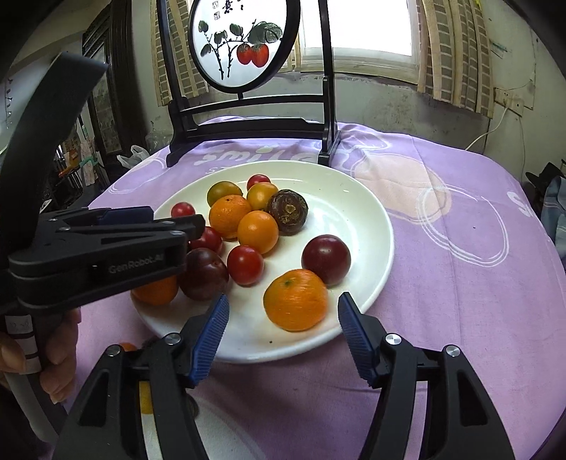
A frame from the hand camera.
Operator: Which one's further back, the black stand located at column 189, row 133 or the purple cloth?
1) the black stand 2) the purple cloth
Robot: 1)
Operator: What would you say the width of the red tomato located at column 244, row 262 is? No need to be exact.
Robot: 3 cm.
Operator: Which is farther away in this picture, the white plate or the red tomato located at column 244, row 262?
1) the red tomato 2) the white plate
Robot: 2)
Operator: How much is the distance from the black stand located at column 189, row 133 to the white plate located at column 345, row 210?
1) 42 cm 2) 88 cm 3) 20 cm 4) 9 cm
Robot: 1)
